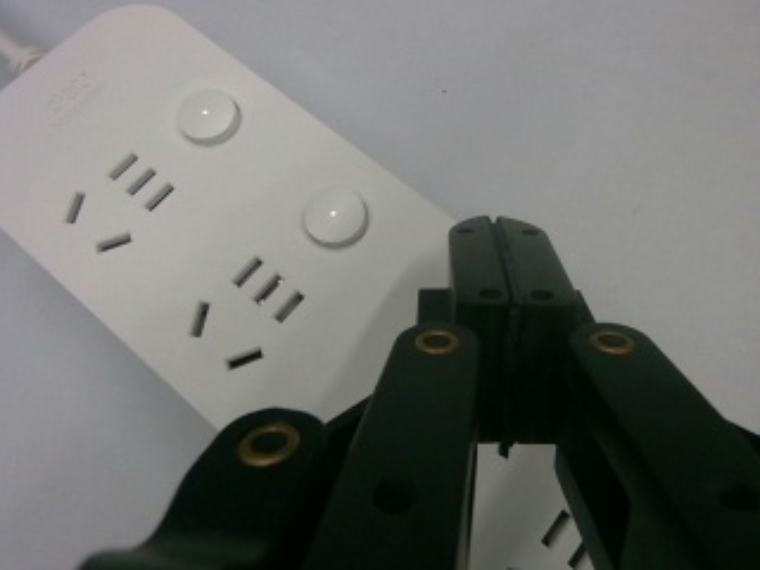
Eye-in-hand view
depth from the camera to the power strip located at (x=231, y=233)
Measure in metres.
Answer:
0.118
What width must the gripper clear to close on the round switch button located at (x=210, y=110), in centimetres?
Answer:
1.5
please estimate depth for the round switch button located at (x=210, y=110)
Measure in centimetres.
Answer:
12.4
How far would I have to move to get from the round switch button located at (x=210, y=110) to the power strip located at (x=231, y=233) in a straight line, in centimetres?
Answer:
3.2
